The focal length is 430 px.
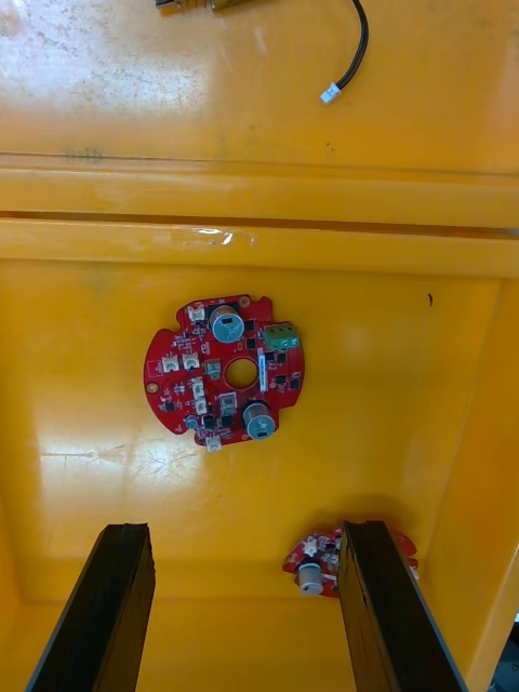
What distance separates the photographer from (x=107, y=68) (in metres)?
0.192

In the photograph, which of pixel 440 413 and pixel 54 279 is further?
pixel 440 413

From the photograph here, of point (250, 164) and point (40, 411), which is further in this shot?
point (40, 411)

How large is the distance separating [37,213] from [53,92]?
80 mm

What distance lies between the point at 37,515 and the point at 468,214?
311mm

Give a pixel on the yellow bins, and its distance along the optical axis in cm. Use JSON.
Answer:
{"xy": [325, 163], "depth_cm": 21.1}

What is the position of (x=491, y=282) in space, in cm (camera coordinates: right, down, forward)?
(13.6, -3.0, 23.7)

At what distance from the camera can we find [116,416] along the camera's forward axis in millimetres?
259

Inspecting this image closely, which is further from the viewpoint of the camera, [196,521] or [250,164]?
[196,521]

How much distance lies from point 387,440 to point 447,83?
202mm

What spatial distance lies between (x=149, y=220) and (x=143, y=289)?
0.252 feet

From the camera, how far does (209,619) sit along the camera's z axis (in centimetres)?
31.3

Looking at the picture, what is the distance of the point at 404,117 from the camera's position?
0.205 m

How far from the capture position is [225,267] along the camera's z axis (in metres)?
0.227

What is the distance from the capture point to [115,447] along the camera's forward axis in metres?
0.267

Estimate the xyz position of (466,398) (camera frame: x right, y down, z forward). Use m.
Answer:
(0.136, 0.039, 0.264)

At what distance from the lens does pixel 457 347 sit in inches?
9.89

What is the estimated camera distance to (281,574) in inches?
12.41
